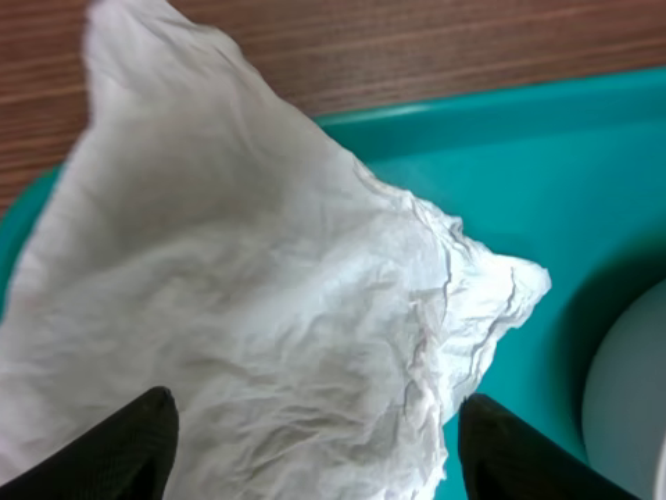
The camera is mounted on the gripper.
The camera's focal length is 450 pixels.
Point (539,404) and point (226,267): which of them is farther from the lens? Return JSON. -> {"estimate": "point (539,404)"}
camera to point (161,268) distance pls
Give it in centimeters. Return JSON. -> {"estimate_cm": 13.5}
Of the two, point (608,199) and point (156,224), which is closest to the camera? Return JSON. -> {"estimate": "point (156,224)"}
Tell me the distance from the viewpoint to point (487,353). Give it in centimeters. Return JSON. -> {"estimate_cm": 14.9}
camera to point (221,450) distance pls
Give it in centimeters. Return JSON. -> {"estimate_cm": 14.1}
